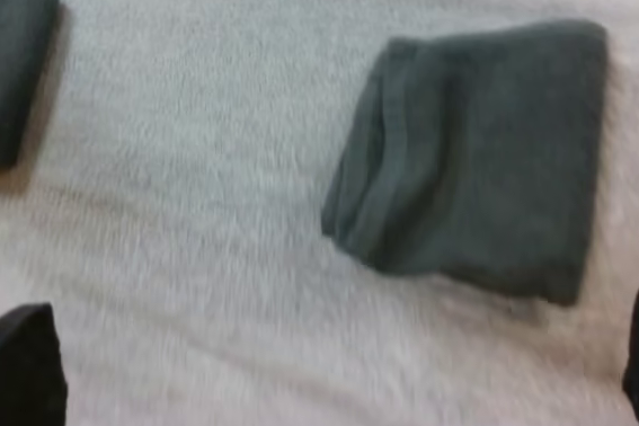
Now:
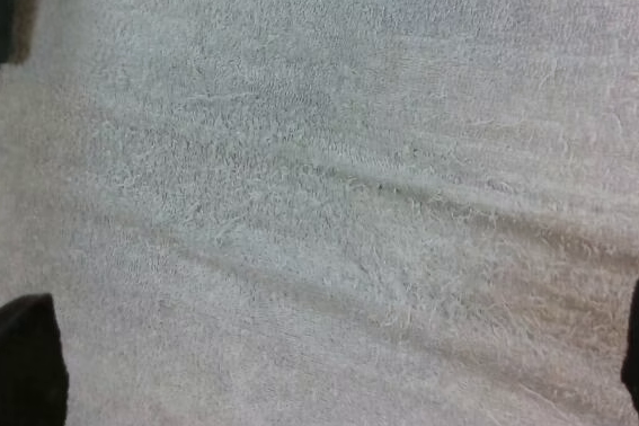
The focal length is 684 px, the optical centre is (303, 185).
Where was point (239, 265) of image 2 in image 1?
[247, 358]
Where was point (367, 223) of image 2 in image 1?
[368, 325]
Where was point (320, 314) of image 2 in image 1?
[322, 409]
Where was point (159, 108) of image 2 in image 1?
[177, 205]
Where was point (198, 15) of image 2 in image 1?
[218, 123]
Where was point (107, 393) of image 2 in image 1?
out of view
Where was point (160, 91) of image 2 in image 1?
[179, 190]
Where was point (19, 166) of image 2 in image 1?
[38, 251]
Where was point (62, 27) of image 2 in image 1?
[88, 124]
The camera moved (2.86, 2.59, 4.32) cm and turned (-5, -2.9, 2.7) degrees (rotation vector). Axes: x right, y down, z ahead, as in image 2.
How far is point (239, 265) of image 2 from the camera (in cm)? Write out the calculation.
Match in image 1: (247, 358)
Lens distortion: small
Corrected for the turn = (247, 358) rotated by (5, 2.9, -2.7) degrees = (289, 297)
Shift in x = 289 − 239 = 50 px
Pixels from centre = 289 − 303 = -14 px
Depth = (focal length × move right − pixels from centre × move ahead) / shift = (684 × 2.86 − (-14) × 4.32) / 50 = (1956.24 − (-60.48)) / 50 = 2016.72 / 50 = 40.3 cm
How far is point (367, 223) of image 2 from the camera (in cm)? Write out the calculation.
Match in image 1: (368, 325)
Lens distortion: small
Corrected for the turn = (368, 325) rotated by (5, 2.9, -2.7) degrees = (407, 260)
Shift in x = 407 − 367 = 40 px
Pixels from centre = 407 − 303 = 104 px
Depth = (focal length × move right − pixels from centre × move ahead) / shift = (684 × 2.86 − 104 × 4.32) / 40 = (1956.24 − 449.28) / 40 = 1506.96 / 40 = 37.7 cm
